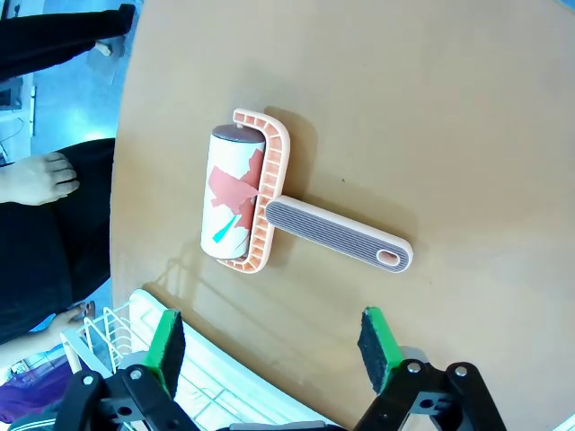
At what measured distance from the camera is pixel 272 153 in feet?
0.767

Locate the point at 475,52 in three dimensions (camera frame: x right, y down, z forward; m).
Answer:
(0.119, -0.109, 0.163)

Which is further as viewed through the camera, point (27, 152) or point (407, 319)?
point (27, 152)

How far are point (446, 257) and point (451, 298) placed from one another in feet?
0.119

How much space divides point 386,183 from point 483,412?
0.175 meters

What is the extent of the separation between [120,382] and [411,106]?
0.722 ft

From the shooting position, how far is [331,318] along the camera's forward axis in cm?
29.4

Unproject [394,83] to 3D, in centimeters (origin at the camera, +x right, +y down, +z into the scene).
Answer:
(7.1, -9.4, 19.7)

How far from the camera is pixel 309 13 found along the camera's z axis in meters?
0.206

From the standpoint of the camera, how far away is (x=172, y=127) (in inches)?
12.23

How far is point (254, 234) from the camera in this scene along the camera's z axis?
260 mm

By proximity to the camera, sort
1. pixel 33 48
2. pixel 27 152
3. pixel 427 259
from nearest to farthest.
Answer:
1. pixel 427 259
2. pixel 33 48
3. pixel 27 152

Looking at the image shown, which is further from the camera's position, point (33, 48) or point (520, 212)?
point (33, 48)

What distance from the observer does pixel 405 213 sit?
226mm

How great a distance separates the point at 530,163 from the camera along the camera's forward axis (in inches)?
6.63

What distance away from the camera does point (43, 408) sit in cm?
128.5

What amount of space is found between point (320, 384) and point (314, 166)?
242 mm

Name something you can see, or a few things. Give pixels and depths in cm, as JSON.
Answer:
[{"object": "lint roller", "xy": [261, 202], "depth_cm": 24.9}]
